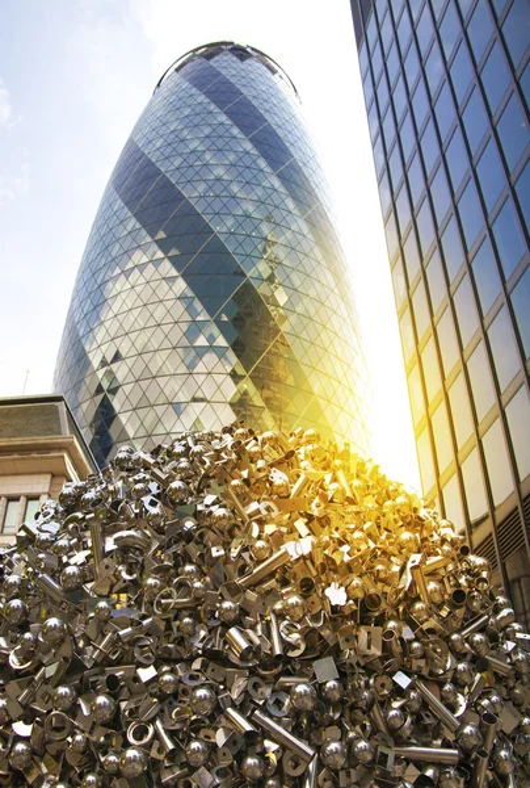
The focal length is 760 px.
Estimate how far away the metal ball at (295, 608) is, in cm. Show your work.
Edges: (294, 594), (294, 622)
Real span ≈ 18.3 cm
Span in pixels = 622 - 594 = 28 px
Distance = focal length · real span / span in pixels = 760 · 18.3 / 28 = 496.7 cm
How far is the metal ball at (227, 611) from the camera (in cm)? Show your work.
Edges: (229, 600), (229, 625)
Real span ≈ 16.2 cm
Span in pixels = 625 - 600 = 25 px
Distance = focal length · real span / span in pixels = 760 · 16.2 / 25 = 492.5 cm
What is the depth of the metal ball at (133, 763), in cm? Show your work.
Edges: (133, 747), (133, 779)
Real span ≈ 18.6 cm
Span in pixels = 779 - 747 = 32 px
Distance = focal length · real span / span in pixels = 760 · 18.6 / 32 = 441.8 cm
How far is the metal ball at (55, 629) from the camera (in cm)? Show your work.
Edges: (54, 616), (54, 646)
Real span ≈ 19.5 cm
Span in pixels = 646 - 616 = 30 px
Distance = focal length · real span / span in pixels = 760 · 19.5 / 30 = 494.0 cm
